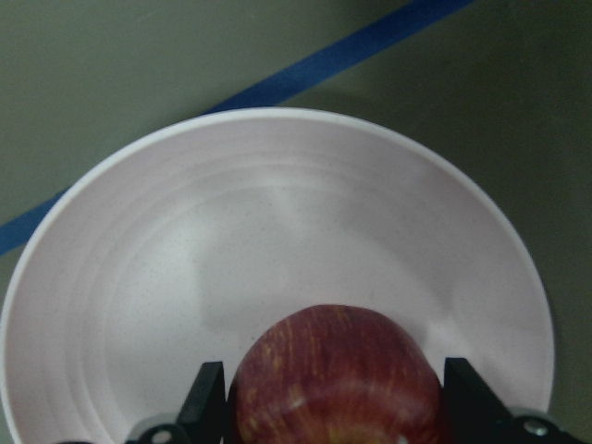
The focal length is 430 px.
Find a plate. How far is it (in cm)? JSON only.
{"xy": [231, 221], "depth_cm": 16.1}
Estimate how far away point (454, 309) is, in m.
0.17
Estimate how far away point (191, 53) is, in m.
0.15
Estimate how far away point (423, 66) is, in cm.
15.4
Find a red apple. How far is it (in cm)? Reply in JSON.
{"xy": [336, 375], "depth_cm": 12.4}
